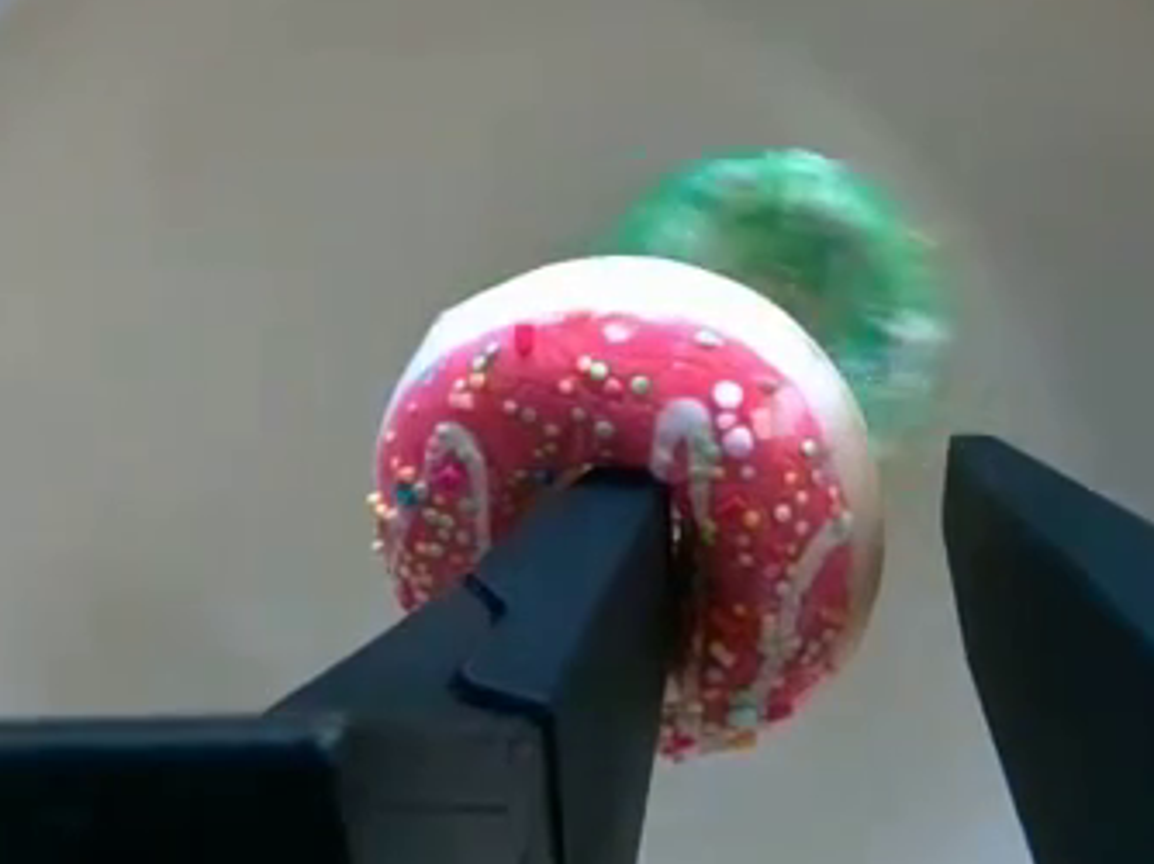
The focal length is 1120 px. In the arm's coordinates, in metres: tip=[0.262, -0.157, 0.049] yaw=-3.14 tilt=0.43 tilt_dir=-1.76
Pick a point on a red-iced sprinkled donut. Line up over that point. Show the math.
Red-iced sprinkled donut: pixel (630, 409)
Spot straight below the gripper: (828, 477)
Gap right in the image: about -0.019 m
Gap up in the image: about 0.008 m
Image right, in the arm's axes = (cos(yaw), sin(yaw)) = (cos(-3.14), sin(-3.14)) = (-1.000, -0.002)
Image up, in the arm's axes = (-sin(yaw), cos(yaw)) = (0.002, -1.000)
Move = gap right * image right + gap up * image up = -0.019 * (-1.000, -0.002) + 0.008 * (0.002, -1.000) = (0.019, -0.008) m
Goal = tip + move = (0.262, -0.157) + (0.019, -0.008) = (0.281, -0.165) m
Length of the move = sqrt(0.019^2 + (-0.008)^2) = 0.021 m
Lined up before moving (within 0.02 m)? 0.021 >= 0.02, so no
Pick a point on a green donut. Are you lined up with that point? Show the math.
Green donut: pixel (786, 229)
Spot straight below the gripper: (828, 477)
Gap right in the image: about 0.001 m
Gap up in the image: about 0.029 m
Image right, in the arm's axes = (cos(yaw), sin(yaw)) = (cos(-3.14), sin(-3.14)) = (-1.000, -0.002)
Image up, in the arm's axes = (-sin(yaw), cos(yaw)) = (0.002, -1.000)
Move = gap right * image right + gap up * image up = 0.001 * (-1.000, -0.002) + 0.029 * (0.002, -1.000) = (-0.001, -0.029) m
Goal = tip + move = (0.262, -0.157) + (-0.001, -0.029) = (0.261, -0.186) m
Length of the move = sqrt((-0.001)^2 + (-0.029)^2) = 0.029 m
Lined up (within 0.02 m)? 0.029 >= 0.02, so no
